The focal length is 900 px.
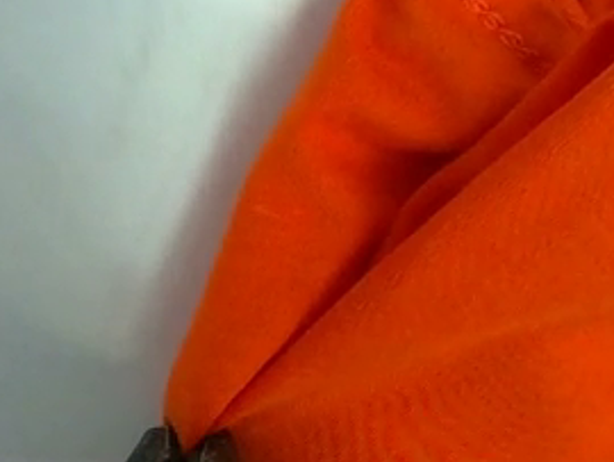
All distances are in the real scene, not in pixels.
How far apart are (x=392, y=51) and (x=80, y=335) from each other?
0.063 metres

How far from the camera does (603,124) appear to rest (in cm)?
13.6

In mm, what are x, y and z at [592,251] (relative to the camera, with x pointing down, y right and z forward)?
(4, 44, 144)

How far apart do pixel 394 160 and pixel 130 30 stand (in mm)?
43

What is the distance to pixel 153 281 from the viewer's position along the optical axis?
0.138 meters

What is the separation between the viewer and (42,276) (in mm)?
133

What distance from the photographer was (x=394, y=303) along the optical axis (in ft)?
0.449

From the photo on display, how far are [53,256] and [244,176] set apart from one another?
0.031 metres

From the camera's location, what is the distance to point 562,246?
0.467 ft

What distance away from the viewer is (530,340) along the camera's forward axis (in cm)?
14.7

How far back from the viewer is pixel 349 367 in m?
0.139

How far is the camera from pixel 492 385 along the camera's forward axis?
0.486 ft

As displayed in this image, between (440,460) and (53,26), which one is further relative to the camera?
(440,460)

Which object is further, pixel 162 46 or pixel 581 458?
pixel 581 458

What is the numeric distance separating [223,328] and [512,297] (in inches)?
1.77

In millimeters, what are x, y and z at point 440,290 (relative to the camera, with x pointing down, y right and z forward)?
(9, 20, 138)

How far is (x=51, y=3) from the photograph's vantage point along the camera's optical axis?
0.121 m

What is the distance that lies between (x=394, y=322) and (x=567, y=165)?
34mm

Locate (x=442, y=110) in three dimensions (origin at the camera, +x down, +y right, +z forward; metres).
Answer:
(-0.017, 0.020, 0.137)
